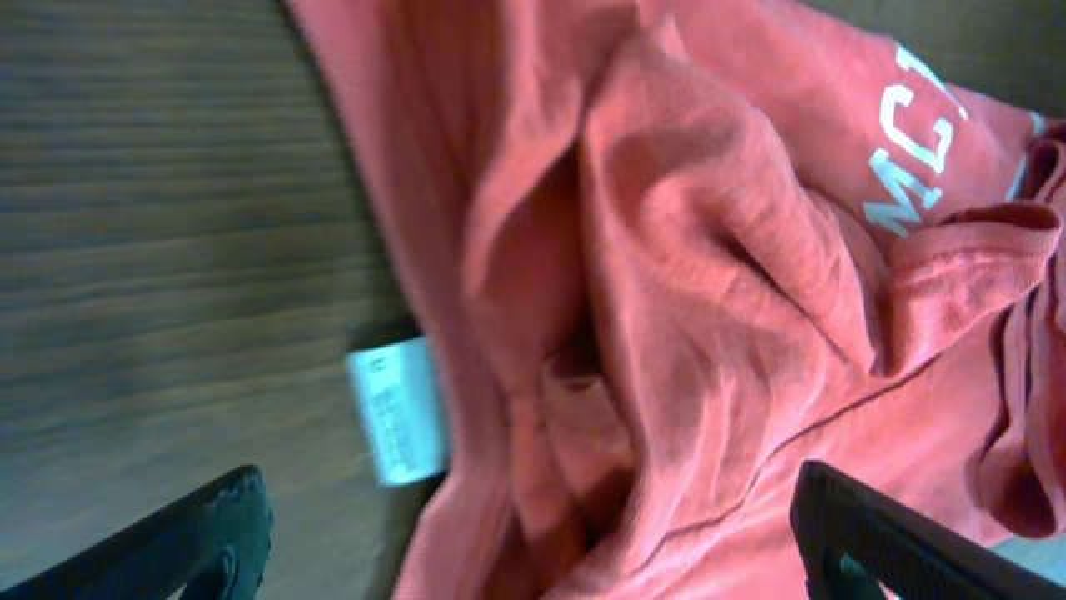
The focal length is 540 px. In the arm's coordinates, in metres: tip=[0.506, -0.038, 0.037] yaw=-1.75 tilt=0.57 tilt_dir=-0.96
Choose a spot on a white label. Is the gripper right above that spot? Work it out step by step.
White label: at (397, 409)
Spot straight below the gripper: (460, 426)
Error right in the image ≈ -0.015 m
Error up in the image ≈ 0.005 m
Image right, in the arm's axes = (cos(yaw), sin(yaw)) = (cos(-1.75), sin(-1.75)) = (-0.178, -0.984)
Image up, in the arm's axes = (-sin(yaw), cos(yaw)) = (0.984, -0.178)
Move = error right · image right + error up · image up = -0.015 · (-0.178, -0.984) + 0.005 · (0.984, -0.178) = (0.008, 0.014) m
New position = tip + move = (0.506, -0.038) + (0.008, 0.014) = (0.514, -0.024) m
Length of the move = √(0.008² + 0.014²) = 0.016 m
Lined up (within 0.02 m)? 0.016 < 0.02, so yes
